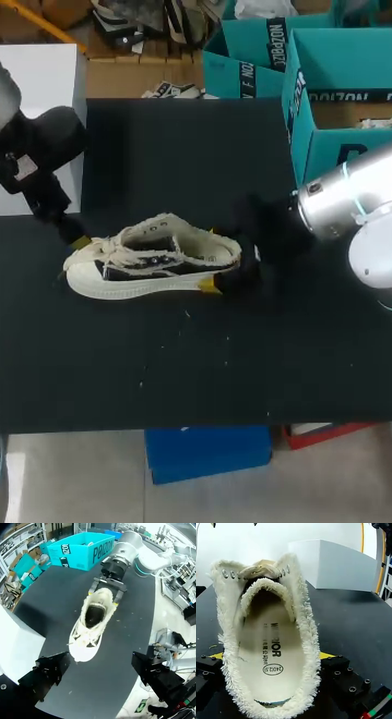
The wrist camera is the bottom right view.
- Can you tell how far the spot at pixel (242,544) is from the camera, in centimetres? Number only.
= 99.0
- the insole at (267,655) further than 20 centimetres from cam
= No
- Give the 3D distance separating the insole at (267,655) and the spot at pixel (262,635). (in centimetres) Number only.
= 2.5
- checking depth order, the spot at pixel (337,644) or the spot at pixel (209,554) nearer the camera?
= spot at pixel (337,644)
